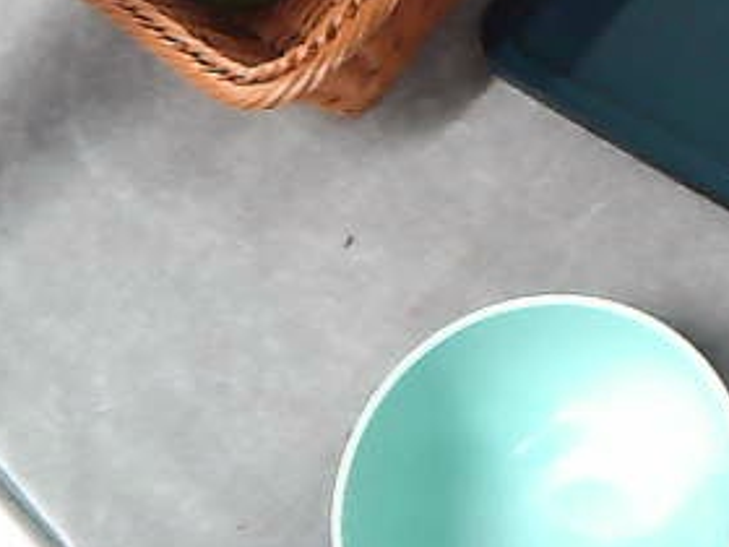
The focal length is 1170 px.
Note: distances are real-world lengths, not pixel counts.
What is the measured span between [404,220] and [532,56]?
79 mm

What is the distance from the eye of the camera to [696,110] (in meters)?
0.402

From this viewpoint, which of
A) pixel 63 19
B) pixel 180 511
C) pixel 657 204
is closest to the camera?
pixel 657 204

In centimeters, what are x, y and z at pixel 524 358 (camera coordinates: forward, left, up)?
(35.7, -4.9, -2.6)

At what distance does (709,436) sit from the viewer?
334 mm

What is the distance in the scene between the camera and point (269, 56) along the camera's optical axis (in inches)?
19.16

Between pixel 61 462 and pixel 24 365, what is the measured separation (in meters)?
0.050

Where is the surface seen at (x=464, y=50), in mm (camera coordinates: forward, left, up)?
(463, -39, 87)

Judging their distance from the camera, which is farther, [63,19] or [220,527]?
[63,19]

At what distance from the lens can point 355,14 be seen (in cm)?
40.9

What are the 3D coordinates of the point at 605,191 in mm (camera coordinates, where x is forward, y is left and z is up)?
(408, -84, 29)

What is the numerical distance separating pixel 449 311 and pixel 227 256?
3.98 inches

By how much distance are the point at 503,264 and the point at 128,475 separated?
6.31 inches

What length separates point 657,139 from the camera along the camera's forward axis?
0.402m

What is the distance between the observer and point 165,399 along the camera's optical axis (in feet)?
1.489

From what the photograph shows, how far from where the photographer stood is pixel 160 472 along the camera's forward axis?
441 millimetres

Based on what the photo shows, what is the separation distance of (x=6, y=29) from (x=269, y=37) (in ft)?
0.509

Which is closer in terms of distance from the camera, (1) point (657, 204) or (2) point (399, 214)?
(1) point (657, 204)

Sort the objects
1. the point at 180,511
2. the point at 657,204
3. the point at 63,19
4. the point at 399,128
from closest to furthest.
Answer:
the point at 657,204 → the point at 180,511 → the point at 399,128 → the point at 63,19

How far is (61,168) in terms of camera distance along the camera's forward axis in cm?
53.2

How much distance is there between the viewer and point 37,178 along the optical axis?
0.535m

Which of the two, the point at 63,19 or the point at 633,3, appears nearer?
the point at 633,3

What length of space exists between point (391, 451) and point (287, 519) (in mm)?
77
